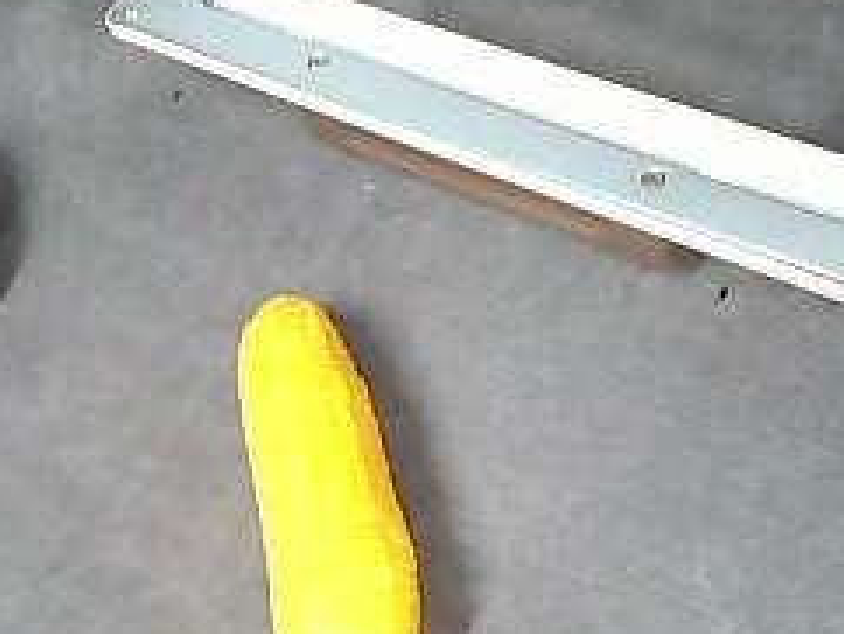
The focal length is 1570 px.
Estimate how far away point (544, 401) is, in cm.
49.3
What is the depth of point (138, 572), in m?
0.514
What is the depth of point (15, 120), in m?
0.609
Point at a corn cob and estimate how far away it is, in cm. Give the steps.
Pixel: (334, 530)
Opposite edges: (258, 506), (390, 487)
Size in the image = √((390 − 258)² + (506 − 487)²) = 133 px
Real size ≈ 3.9 cm
Distance from the camera = focal length × real size / size in the image = 1570 × 3.9 / 133 = 46.0 cm
